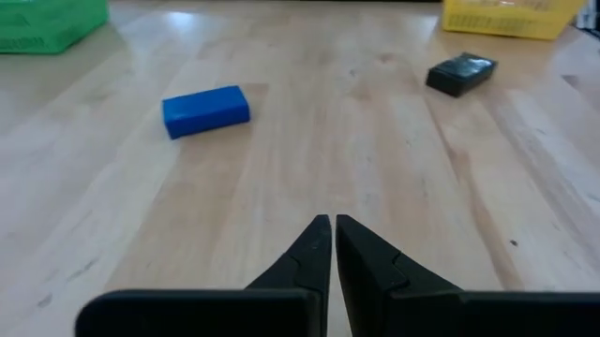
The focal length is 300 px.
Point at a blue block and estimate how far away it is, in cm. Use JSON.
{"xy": [197, 112], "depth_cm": 22.1}
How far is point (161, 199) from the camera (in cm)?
18.0
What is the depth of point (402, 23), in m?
0.401
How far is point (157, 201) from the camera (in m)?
0.180
